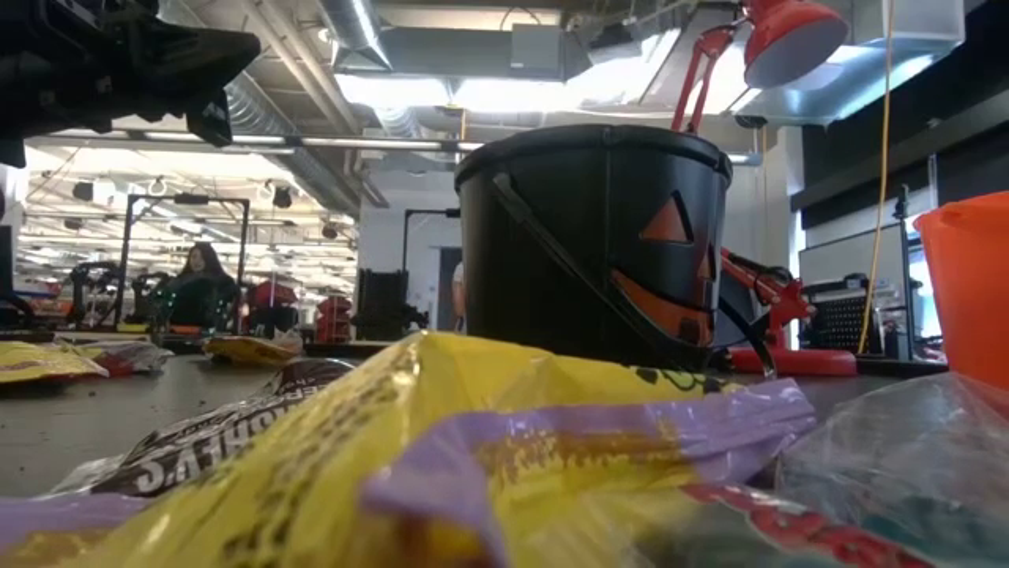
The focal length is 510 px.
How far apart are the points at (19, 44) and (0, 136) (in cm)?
7.0
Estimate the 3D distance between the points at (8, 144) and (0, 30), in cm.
8.0
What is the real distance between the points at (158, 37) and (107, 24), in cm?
2.9
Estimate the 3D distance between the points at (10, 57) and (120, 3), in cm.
8.2
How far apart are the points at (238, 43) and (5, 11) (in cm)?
16.6
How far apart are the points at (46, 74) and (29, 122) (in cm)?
4.4
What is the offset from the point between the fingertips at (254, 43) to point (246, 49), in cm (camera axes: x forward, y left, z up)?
-0.6, 0.3, -0.7
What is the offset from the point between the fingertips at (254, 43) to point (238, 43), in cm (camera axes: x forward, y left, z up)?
-0.7, 0.8, -0.3
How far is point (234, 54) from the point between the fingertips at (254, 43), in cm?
1.8
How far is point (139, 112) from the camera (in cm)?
38.9
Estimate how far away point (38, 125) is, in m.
0.380
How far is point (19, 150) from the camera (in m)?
0.396
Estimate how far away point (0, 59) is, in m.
0.362
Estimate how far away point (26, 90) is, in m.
0.360
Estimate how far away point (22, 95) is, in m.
0.361
